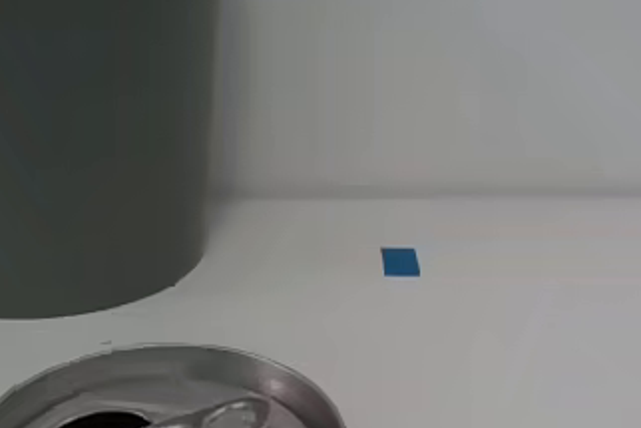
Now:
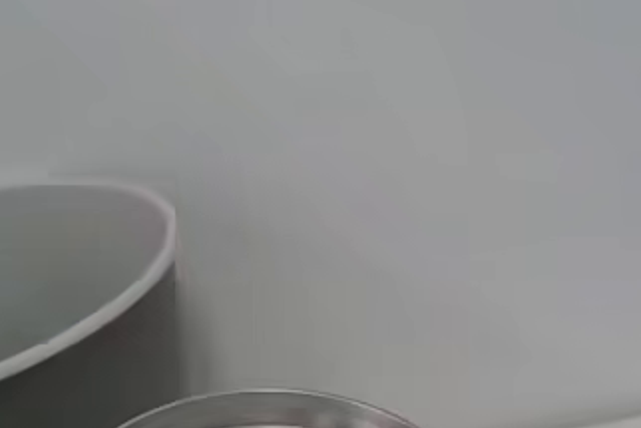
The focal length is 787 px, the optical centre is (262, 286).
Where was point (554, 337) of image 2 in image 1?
[589, 90]
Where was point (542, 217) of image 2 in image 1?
out of view
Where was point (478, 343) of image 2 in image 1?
[511, 80]
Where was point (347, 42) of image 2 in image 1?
out of view
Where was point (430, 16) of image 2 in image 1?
out of view
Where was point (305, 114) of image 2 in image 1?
out of view
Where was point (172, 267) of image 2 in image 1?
out of view
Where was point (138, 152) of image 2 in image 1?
out of view
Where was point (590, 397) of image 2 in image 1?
[616, 172]
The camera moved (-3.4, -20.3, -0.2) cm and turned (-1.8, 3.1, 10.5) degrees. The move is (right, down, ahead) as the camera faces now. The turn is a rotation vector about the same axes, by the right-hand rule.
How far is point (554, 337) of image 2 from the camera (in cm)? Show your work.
Same point in image 1: (589, 90)
Lens distortion: small
With the camera's turn undone = (589, 90) rotated by (1.8, -3.1, -10.5) degrees = (501, 16)
Shift in y = 16 − 337 = -321 px
Pixels from centre = 16 − 286 = -270 px
Depth = (focal length × move down − pixels from centre × move ahead) / shift = (787 × (-20.3) − (-270) × (-0.2)) / (-321) = (-15976.1 − 54) / (-321) = -16030.1 / (-321) = 49.9 cm
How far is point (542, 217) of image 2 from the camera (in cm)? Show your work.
Same point in image 1: out of view, so can't triangulate
Estimated depth ≈ 45.5 cm
